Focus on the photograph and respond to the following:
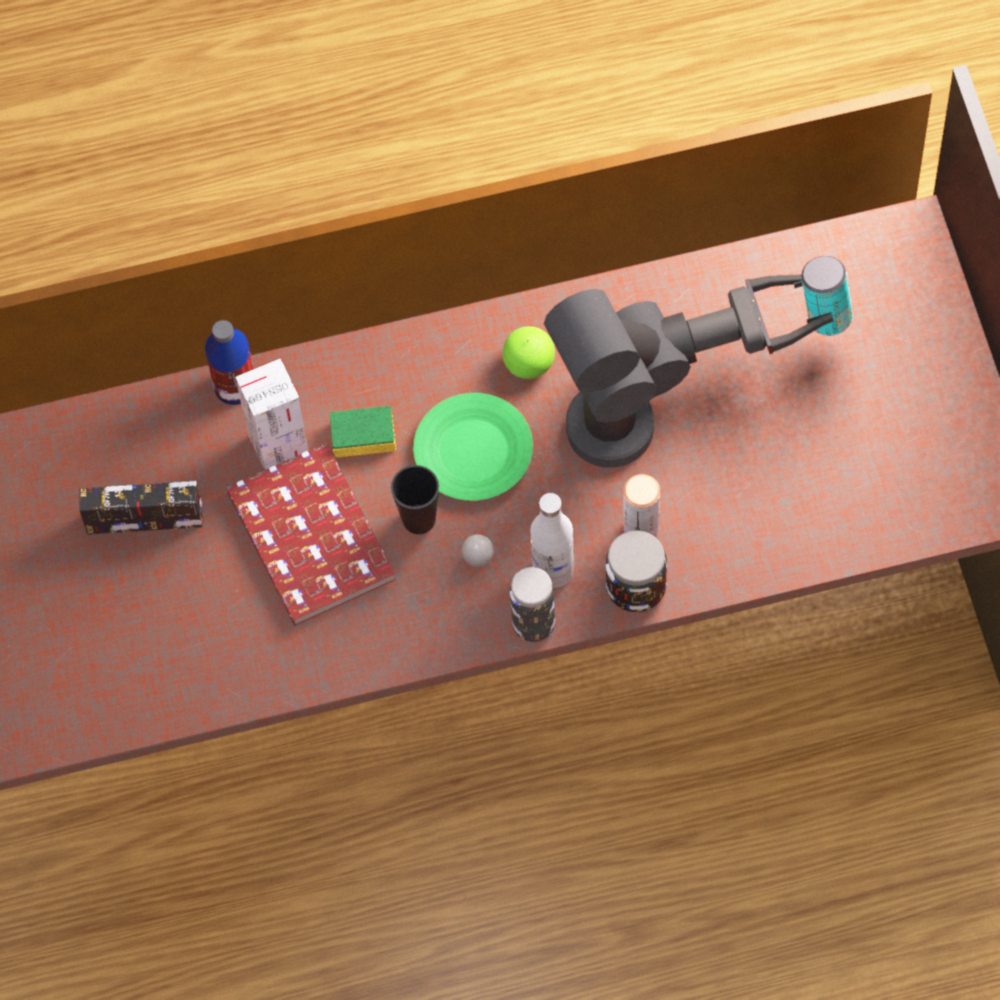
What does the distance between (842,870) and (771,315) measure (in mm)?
957

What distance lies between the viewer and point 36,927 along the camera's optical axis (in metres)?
5.67

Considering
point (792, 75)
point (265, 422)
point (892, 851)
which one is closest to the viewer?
point (265, 422)

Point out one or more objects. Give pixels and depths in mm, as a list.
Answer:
- can [827, 293]: 5114 mm

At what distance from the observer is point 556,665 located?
5839 millimetres

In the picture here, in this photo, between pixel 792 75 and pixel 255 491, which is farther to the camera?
pixel 792 75

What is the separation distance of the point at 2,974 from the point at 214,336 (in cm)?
118.8

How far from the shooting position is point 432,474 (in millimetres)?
5102

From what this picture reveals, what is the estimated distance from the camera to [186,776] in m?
5.78

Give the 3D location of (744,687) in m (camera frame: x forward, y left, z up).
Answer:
(5.811, -0.405, -0.311)

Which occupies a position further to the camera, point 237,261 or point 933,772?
point 933,772

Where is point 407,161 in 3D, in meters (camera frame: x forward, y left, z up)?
(6.260, 0.165, 0.605)

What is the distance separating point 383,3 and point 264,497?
1514mm

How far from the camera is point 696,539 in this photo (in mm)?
5167

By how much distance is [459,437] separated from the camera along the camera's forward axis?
206.55 inches

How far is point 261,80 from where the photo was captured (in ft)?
20.80

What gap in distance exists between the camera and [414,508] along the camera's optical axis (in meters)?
5.08

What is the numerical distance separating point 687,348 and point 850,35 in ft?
4.57
